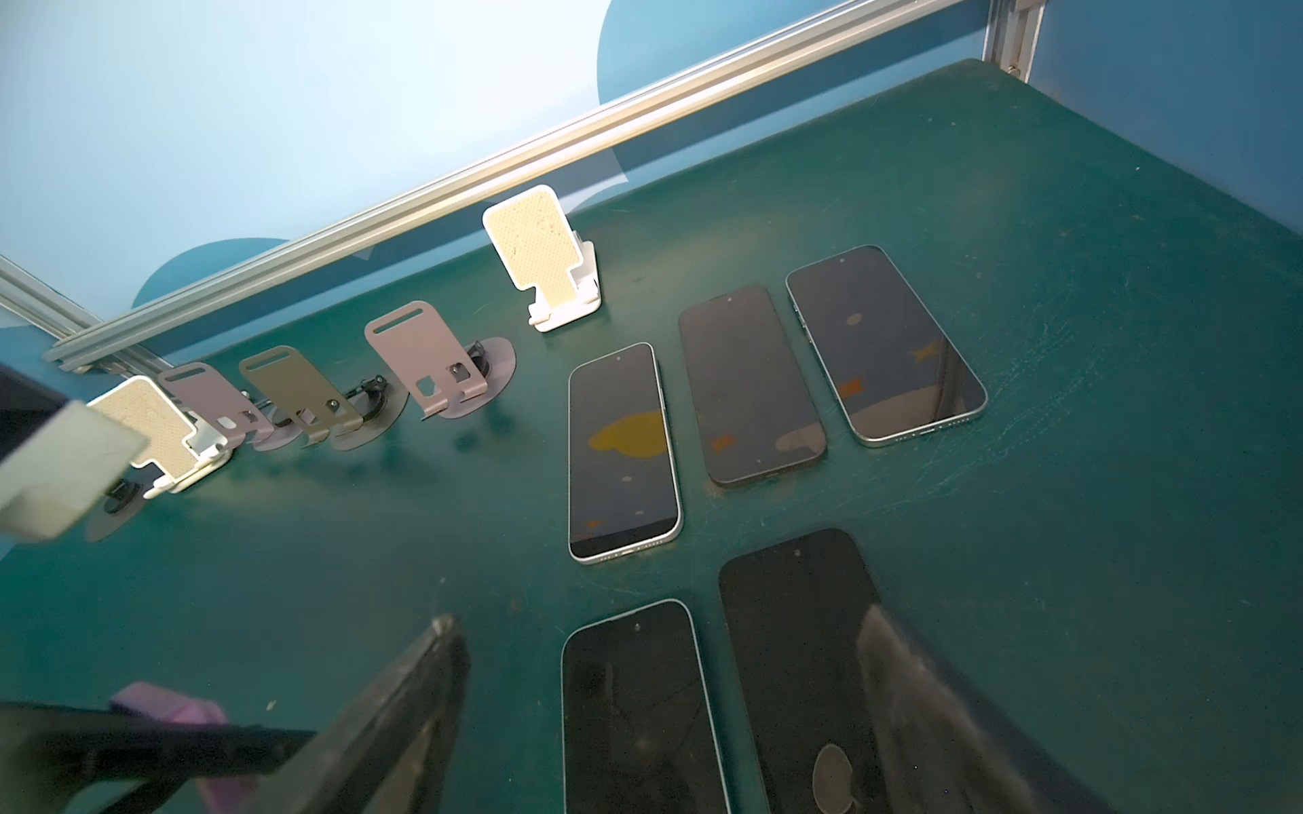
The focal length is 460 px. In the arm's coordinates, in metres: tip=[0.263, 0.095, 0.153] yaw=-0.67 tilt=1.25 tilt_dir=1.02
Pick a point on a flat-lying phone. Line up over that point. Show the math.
Flat-lying phone: at (626, 513)
Going straight down, the gripper lands at: (762, 736)
Gap right in the picture ≈ -0.064 m
Gap up in the picture ≈ 0.106 m
Picture right, in the arm's axes = (cos(yaw), sin(yaw)) = (cos(-0.67), sin(-0.67)) = (0.784, -0.621)
Picture up, in the arm's axes = (-sin(yaw), cos(yaw)) = (0.621, 0.784)
Move = gap right × picture right + gap up × picture up = -0.064 × (0.784, -0.621) + 0.106 × (0.621, 0.784) = (0.016, 0.123) m
Goal = tip + move = (0.263, 0.095) + (0.016, 0.123) = (0.279, 0.218) m
Length of the move = √(0.016² + 0.123²) = 0.124 m
Lined up already (within 0.02 m)? 0.124 ≥ 0.02, so no
